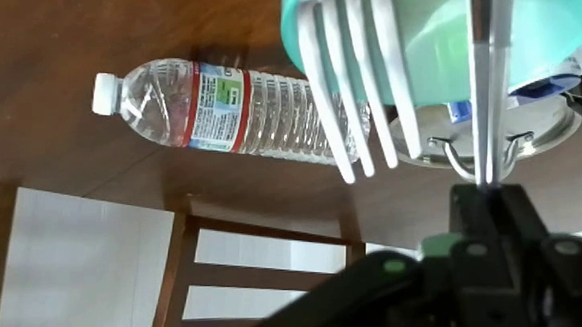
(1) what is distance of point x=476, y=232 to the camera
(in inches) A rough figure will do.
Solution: Close to 5 inches.
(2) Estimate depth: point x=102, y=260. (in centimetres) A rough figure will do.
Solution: The depth is 130 centimetres.
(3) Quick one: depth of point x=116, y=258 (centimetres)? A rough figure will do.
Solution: Roughly 131 centimetres from the viewpoint.
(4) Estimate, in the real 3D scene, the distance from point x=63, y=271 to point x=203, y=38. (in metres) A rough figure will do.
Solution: 0.97 metres
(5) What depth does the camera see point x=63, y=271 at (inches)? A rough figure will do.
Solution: Maybe 50 inches.
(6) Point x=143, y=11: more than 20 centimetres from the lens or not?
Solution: yes
